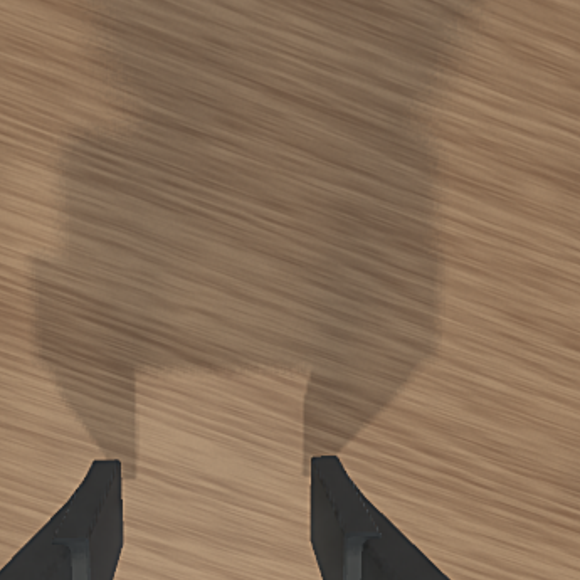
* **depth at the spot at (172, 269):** 13.4 centimeters
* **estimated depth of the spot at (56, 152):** 12.7 centimeters
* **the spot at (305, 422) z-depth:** 14.4 centimeters
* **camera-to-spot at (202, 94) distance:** 13.0 centimeters
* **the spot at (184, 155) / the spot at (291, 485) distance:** 9.3 centimeters
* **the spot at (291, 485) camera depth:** 14.5 centimeters
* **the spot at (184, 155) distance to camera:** 13.1 centimeters
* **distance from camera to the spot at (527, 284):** 14.8 centimeters
